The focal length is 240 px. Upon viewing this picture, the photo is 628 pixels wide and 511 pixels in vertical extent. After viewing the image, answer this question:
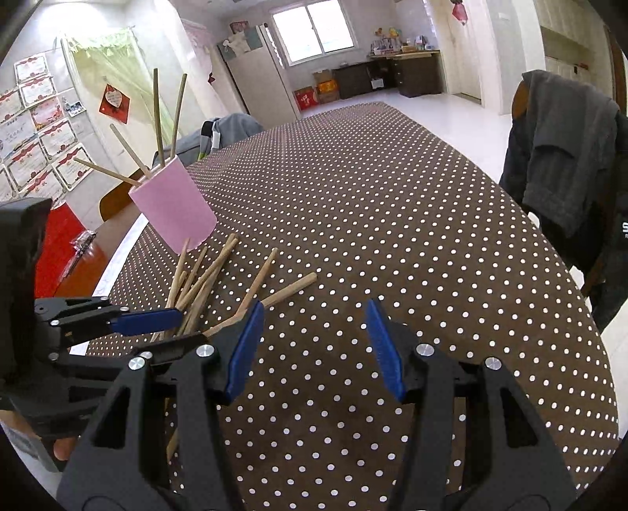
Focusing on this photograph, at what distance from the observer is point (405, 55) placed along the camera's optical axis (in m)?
2.600

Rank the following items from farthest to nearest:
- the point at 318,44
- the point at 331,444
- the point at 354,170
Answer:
1. the point at 318,44
2. the point at 354,170
3. the point at 331,444

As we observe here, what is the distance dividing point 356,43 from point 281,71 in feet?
6.364

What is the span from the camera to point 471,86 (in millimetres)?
2358

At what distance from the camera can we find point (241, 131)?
68.6cm

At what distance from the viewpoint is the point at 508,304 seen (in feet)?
0.450

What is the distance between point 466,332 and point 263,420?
155 millimetres

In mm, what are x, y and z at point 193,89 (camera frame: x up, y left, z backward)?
(1442, 1125, -1735)

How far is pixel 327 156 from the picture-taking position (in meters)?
0.382

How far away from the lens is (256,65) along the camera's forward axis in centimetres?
277.5

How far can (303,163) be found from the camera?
389 millimetres

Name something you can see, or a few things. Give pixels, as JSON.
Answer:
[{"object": "red bag", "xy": [59, 244]}]

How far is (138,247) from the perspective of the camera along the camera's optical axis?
37.7cm

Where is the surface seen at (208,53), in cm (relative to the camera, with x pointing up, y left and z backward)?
(242.1, 133.9, -217.5)

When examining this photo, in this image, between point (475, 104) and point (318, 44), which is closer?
point (475, 104)

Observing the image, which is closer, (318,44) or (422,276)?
(422,276)

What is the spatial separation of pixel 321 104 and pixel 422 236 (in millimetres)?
4674

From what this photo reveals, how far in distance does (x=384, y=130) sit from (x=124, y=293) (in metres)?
0.525
